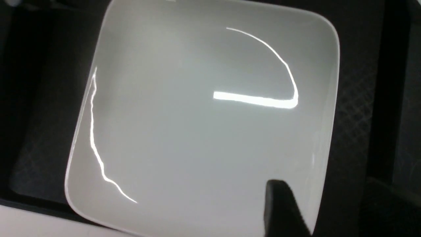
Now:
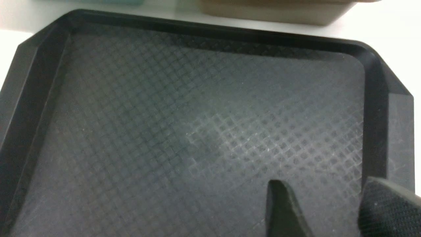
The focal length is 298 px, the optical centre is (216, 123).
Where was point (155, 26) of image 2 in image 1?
out of view
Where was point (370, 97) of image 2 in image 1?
[388, 31]
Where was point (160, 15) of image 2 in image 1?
out of view
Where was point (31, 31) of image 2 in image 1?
out of view
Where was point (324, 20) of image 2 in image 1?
out of view
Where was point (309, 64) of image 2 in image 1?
out of view
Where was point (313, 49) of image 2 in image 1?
out of view
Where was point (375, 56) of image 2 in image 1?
out of view
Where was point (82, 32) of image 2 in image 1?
out of view
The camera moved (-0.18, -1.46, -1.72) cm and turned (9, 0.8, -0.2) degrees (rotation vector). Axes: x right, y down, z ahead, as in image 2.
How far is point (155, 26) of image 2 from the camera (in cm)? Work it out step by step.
Match in image 1: out of view, so can't triangulate
Depth ≈ 36.6 cm
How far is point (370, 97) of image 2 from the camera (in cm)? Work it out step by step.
Match in image 1: (388, 31)
Lens distortion: small
With the camera's turn undone = (388, 31) rotated by (-9, -0.8, 0.2) degrees = (377, 81)
Disparity in y = 81 - 97 = -16 px
Pixels from centre = 81 - 123 = -42 px
Depth = (focal length * move down - pixels from centre * move ahead) / disparity = (298 * (-1.46) - (-42) * (-1.72)) / (-16) = (-435.08 - 72.24) / (-16) = -507.32 / (-16) = 31.7 cm
